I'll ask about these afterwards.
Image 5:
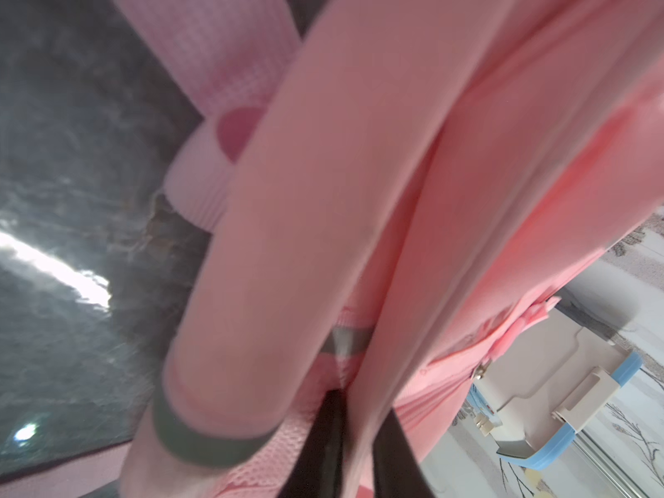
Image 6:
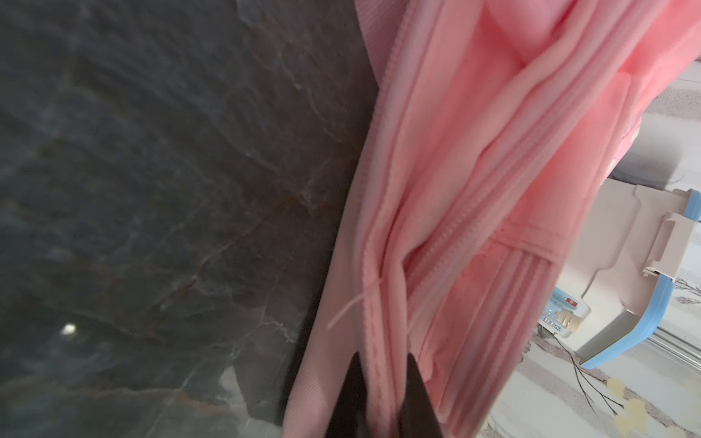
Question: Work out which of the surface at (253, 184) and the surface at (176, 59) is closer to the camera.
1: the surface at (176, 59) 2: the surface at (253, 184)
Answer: 1

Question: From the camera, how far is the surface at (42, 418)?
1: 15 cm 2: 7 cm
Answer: 2

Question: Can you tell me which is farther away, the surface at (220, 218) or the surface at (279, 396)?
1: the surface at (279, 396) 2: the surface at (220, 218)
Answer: 1

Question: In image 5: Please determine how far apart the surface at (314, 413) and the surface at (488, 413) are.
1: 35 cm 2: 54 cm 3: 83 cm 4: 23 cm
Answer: 2

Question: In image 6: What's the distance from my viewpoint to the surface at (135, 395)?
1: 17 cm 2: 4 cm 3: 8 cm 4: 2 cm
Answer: 3

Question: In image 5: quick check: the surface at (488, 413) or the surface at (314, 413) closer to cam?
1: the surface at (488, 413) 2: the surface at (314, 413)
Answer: 2

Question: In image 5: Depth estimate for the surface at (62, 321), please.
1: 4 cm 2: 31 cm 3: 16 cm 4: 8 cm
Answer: 4

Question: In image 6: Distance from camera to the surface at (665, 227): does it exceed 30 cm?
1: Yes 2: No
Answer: 1

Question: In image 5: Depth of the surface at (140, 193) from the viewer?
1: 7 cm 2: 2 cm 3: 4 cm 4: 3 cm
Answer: 1

